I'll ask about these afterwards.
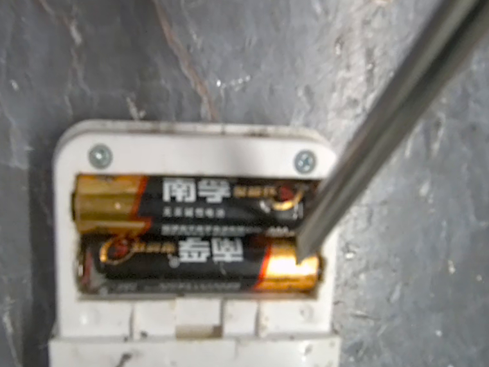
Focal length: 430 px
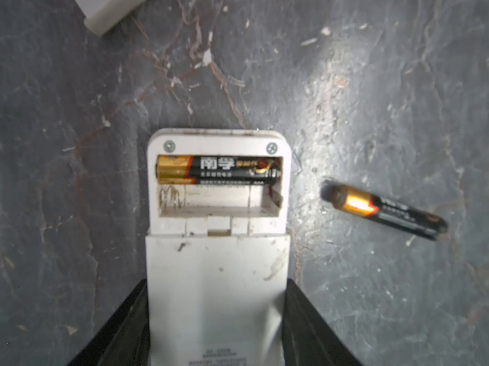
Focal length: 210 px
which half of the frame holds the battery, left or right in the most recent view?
Right.
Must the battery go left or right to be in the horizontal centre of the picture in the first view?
Right.
